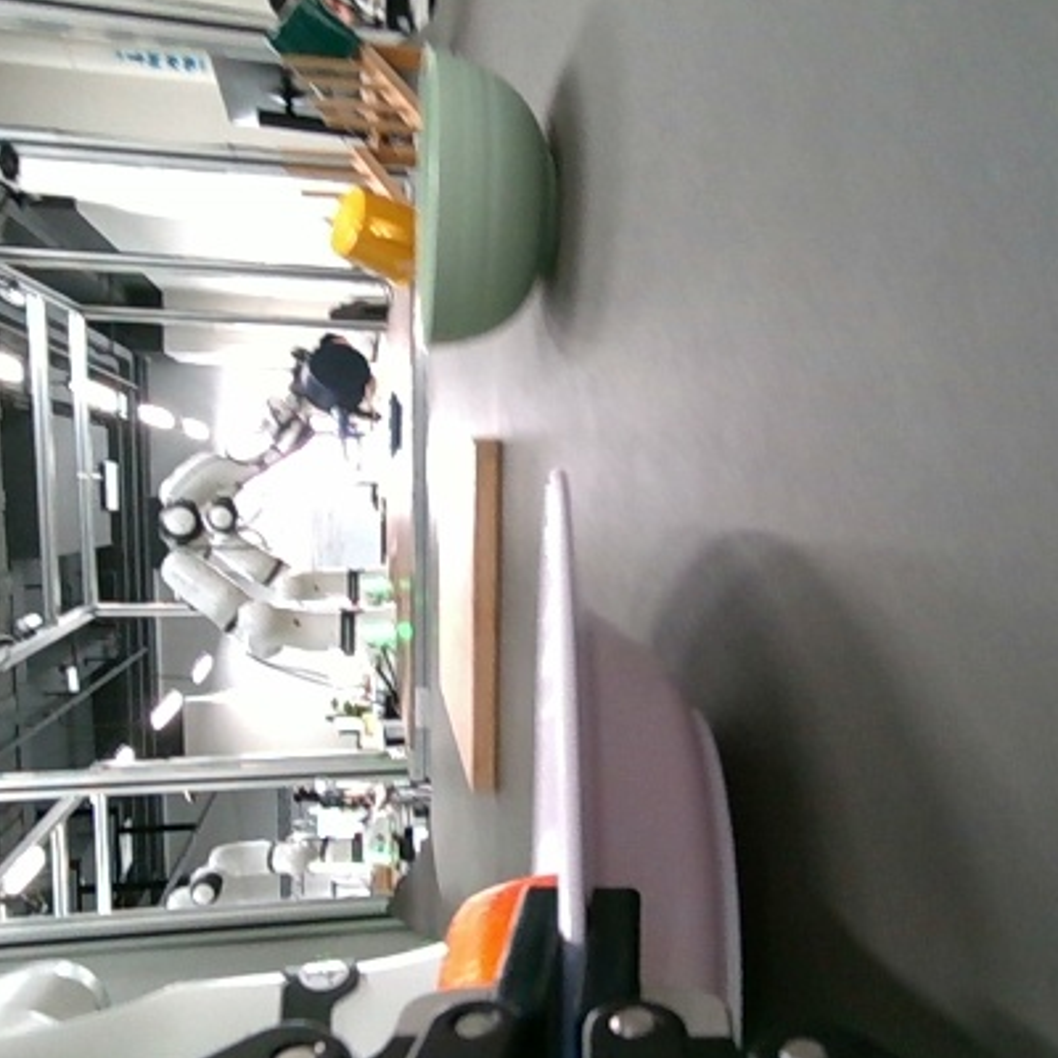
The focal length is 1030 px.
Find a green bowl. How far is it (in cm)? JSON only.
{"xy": [488, 167], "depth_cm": 42.9}
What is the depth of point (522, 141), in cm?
44.0
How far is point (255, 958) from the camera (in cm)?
134.3
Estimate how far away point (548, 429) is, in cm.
47.7
